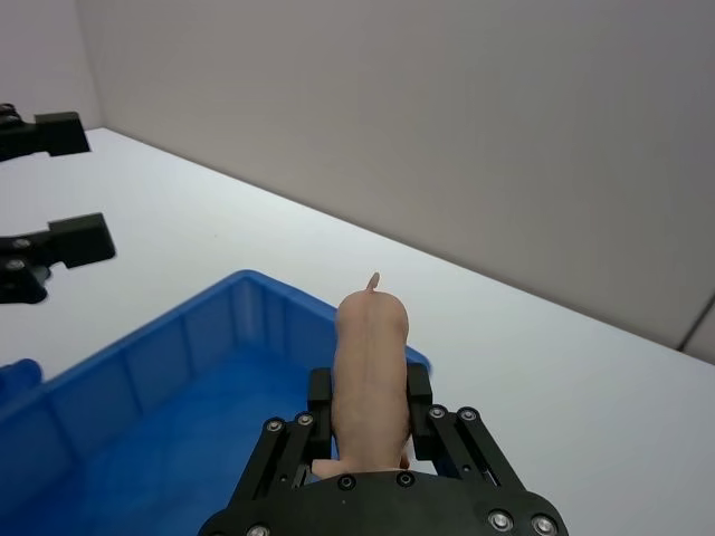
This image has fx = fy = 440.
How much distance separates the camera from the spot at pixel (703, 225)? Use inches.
14.9 inches.
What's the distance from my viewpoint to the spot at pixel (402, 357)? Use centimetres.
16.6 centimetres.
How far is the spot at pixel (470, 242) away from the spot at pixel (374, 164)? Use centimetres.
15.0 centimetres.
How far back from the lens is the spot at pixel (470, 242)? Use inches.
20.3 inches.
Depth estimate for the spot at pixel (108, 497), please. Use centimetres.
27.0 centimetres.
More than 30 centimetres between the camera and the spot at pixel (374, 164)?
Yes.
